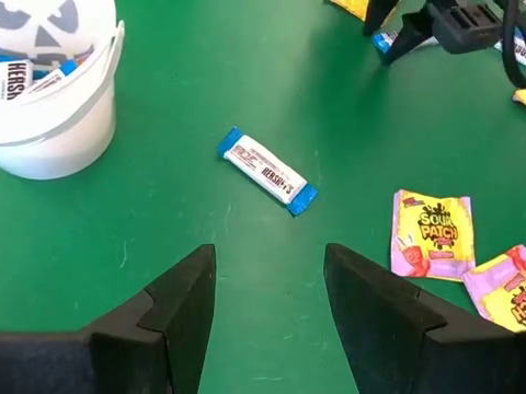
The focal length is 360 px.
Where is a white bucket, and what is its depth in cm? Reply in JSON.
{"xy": [41, 135], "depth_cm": 21.2}
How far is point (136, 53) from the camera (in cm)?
35.3
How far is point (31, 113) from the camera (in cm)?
19.9
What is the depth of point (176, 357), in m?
0.064
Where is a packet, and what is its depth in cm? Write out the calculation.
Pixel: (433, 224)
Edge pixels: (431, 277), (436, 198)
Span in the image = √((436 − 431)² + (277 − 198)²) = 79 px
Actual span ≈ 7.2 cm
Distance = focal length × actual span ÷ span in the image = 360 × 7.2 ÷ 79 = 32.8 cm
